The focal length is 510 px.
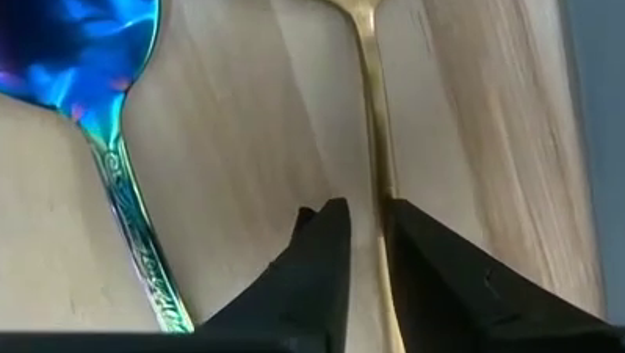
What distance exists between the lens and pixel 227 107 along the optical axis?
0.103m

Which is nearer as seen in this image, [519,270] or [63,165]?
[63,165]

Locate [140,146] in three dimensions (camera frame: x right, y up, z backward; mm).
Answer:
(-34, 6, -103)

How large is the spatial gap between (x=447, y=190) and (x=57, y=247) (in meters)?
0.083

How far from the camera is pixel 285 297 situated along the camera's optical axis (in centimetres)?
6.6

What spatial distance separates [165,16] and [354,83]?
4.0 cm

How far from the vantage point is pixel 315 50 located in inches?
4.00

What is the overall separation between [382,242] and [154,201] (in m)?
0.050

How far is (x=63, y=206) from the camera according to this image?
0.103 meters

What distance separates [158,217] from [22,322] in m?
0.035

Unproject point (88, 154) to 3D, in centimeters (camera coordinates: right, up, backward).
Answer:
(-4.4, 0.4, -10.2)

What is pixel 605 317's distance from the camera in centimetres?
13.0

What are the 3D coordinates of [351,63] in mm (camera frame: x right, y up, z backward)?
(8, 23, -103)

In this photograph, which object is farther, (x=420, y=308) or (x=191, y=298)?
(x=191, y=298)

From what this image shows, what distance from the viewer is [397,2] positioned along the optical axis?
101mm

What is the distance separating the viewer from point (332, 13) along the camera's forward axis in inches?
3.90

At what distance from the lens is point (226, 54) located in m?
0.100

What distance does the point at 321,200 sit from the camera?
11.1cm

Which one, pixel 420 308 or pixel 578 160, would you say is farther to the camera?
pixel 578 160

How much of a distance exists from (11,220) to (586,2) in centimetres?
13.0

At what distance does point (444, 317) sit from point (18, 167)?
0.083 m
